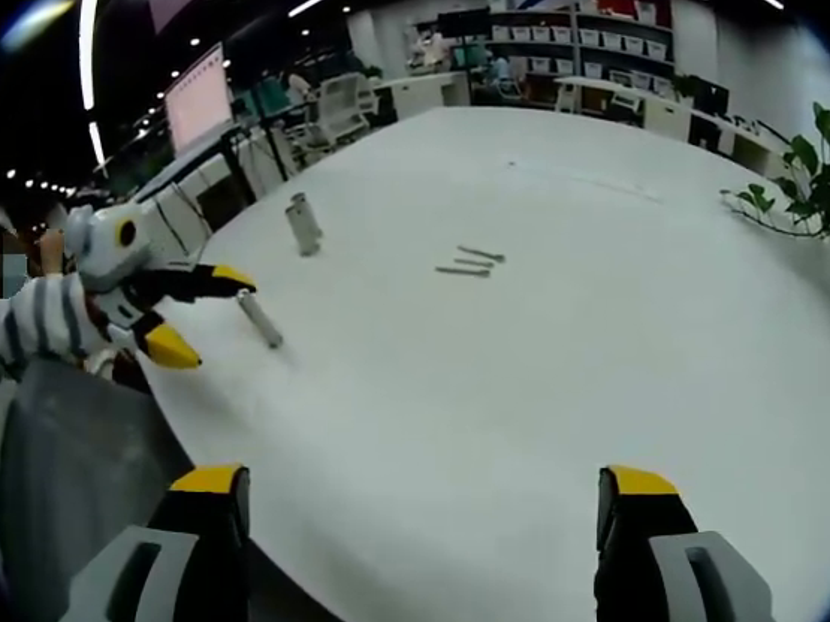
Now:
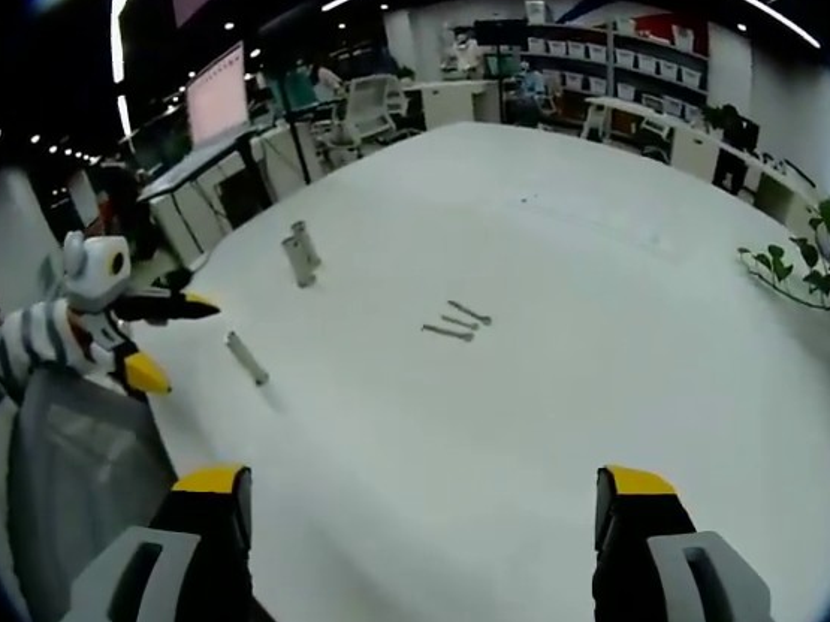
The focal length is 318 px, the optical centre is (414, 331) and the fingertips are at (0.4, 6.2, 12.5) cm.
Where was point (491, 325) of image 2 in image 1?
[504, 262]
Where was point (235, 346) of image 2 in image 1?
[249, 307]
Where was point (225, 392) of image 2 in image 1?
[236, 361]
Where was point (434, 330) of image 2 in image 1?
[448, 271]
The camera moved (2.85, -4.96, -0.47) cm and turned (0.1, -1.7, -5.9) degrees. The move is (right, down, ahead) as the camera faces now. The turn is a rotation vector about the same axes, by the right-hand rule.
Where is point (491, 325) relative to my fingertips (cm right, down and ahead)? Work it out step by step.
In image 1: (504, 262)
Lens distortion: small
Corrected for the turn = (504, 262) rotated by (-0.1, 1.7, 5.9) degrees = (521, 272)
Shift in y = 272 - 325 = -53 px
Pixels from centre = 272 - 331 = -59 px
Depth = (focal length * move down - pixels from centre * move ahead) / shift = (318 * (-4.96) - (-59) * (-0.47)) / (-53) = (-1577.28 - 27.73) / (-53) = -1605.01 / (-53) = 30.3 cm
Right of the camera = (x - centre x) * depth / focal length = (491 - 414) * 30.3 / 318 = 7.3 cm
Down from the camera = (y - centre y) * depth / focal length = (325 - 331) * 30.3 / 318 = -0.6 cm
Offset = (right, down, depth) - fingertips = (7.3, -0.6, 30.3) - (0.4, 6.2, 12.5) = (6.9, -6.8, 17.8) cm
Would the fingertips close on that exact spot? no
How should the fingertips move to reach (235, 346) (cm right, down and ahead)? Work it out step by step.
In image 1: (249, 307)
Lens distortion: too large to triangulate
Estimated depth ~ 24.6 cm
Right of the camera ~ -15.6 cm
Down from the camera ~ 1.3 cm
Offset = (right, down, depth) - fingertips = (-15.6, 1.3, 24.6) - (0.4, 6.2, 12.5) = (-16.0, -4.9, 12.1) cm
Would the fingertips close on that exact spot? no
